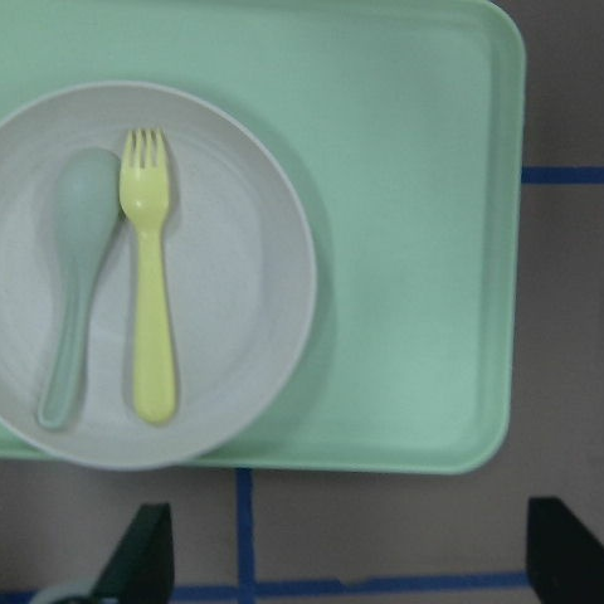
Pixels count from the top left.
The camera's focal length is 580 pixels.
How far ahead of the fingertips is the fork at (x=144, y=164), measured along the gripper's pointing direction (mm)? -> 177 millimeters
The plate at (x=237, y=242): does the gripper go up or down in its camera picture to point straight at it? -> Up
Along the direction of approach, how far does the plate at (x=237, y=242) lie ahead of the tips (mm)? -> 178 millimeters
Gripper-to-spoon at (x=86, y=204) alignment offset, please. (Unit: mm) -> Left 130 millimeters / up 95 millimeters
